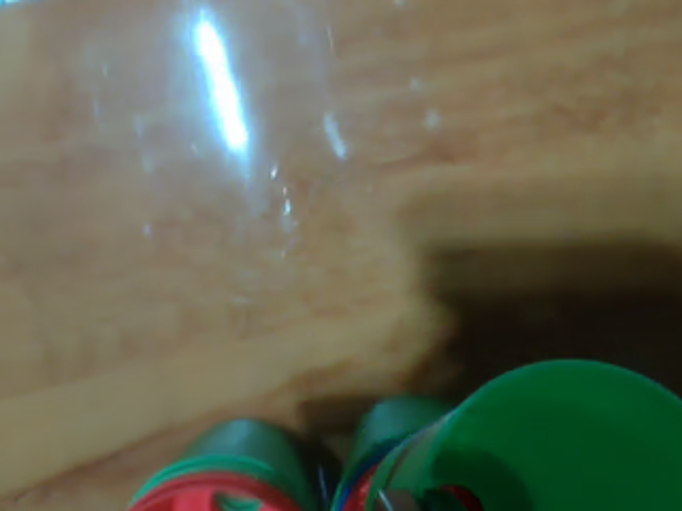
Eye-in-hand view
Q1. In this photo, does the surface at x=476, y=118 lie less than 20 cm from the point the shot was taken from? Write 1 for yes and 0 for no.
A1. 0

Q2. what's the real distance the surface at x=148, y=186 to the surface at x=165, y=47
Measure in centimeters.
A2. 5.9 cm

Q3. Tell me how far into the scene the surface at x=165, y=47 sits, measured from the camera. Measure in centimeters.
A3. 41.0 cm

